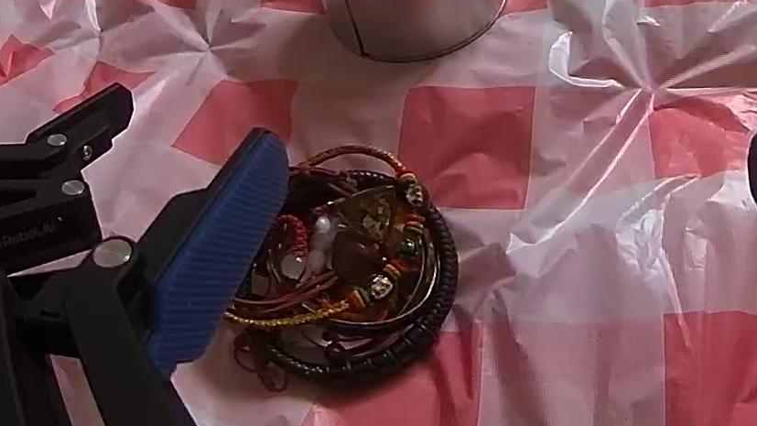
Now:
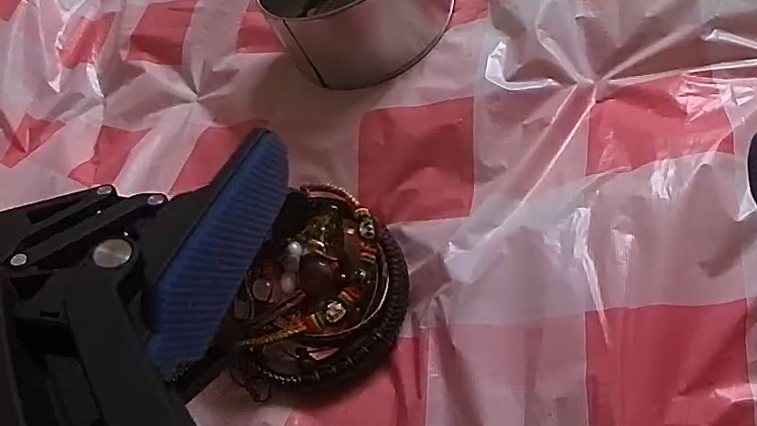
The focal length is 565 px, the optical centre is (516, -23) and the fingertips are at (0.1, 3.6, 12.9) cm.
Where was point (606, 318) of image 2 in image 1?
[685, 321]
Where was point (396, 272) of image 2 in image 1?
[448, 260]
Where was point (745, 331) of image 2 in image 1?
out of view
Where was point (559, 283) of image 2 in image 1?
[637, 284]
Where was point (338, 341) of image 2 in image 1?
[373, 331]
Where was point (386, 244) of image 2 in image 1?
[438, 229]
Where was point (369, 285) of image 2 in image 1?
[414, 271]
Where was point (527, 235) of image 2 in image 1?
[599, 233]
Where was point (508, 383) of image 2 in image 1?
[579, 385]
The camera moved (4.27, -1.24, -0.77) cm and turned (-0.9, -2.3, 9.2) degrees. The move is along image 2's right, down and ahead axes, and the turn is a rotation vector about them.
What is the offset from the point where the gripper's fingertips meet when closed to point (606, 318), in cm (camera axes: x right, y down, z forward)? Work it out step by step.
Same point in image 1: (685, 321)
Lens distortion: too large to triangulate
Depth by eye ≈ 14.3 cm
Right of the camera ≈ 2.6 cm
Down from the camera ≈ 10.0 cm
Offset = (right, down, depth) − fingertips = (2.6, 10.0, 14.3) − (0.1, 3.6, 12.9) = (2.5, 6.4, 1.4) cm
Between the fingers? no
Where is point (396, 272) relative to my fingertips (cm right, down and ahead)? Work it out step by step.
Same point in image 1: (448, 260)
Lens distortion: too large to triangulate
Depth by eye ≈ 17.8 cm
Right of the camera ≈ -4.3 cm
Down from the camera ≈ 10.5 cm
Offset = (right, down, depth) − fingertips = (-4.3, 10.5, 17.8) − (0.1, 3.6, 12.9) = (-4.4, 6.9, 4.9) cm
Between the fingers? no
